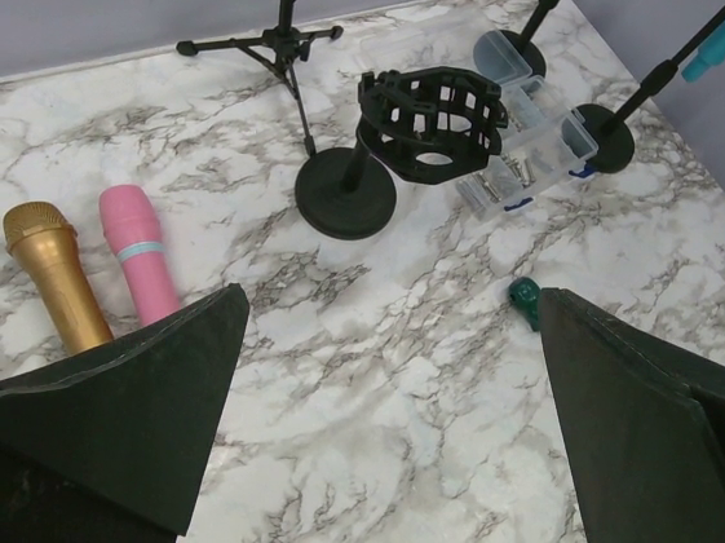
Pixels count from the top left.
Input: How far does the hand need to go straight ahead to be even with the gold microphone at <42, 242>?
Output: 17.8 cm
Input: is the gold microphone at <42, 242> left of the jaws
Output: yes
